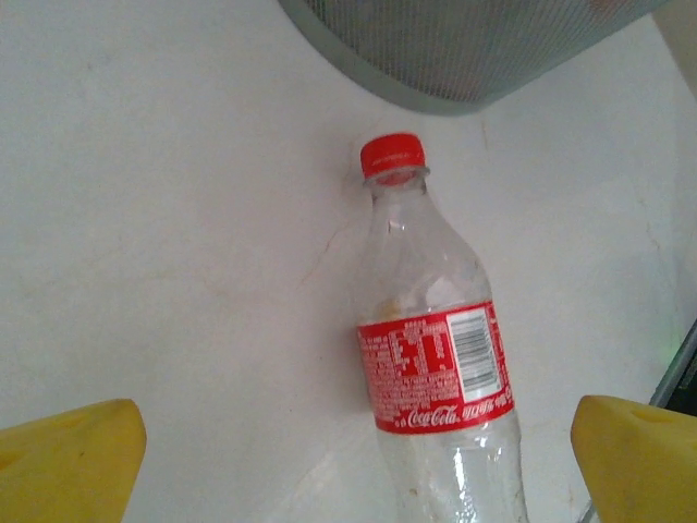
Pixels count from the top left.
In this photo, is the gripper on the left or the right side of the red-and-white label?
Answer: left
Seen in this image, does the gripper lie right or left of the bottle?
Answer: left
